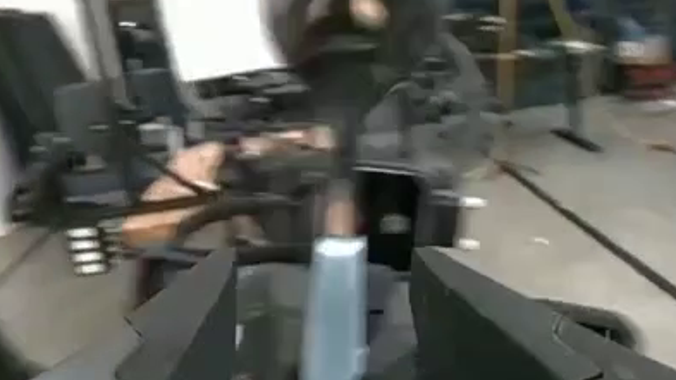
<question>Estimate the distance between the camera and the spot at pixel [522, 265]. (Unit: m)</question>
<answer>It's 2.91 m away.</answer>
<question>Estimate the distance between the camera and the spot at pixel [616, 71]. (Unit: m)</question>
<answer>It's 5.29 m away.</answer>
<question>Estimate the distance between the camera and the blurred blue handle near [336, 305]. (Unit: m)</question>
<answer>It's 0.13 m away.</answer>
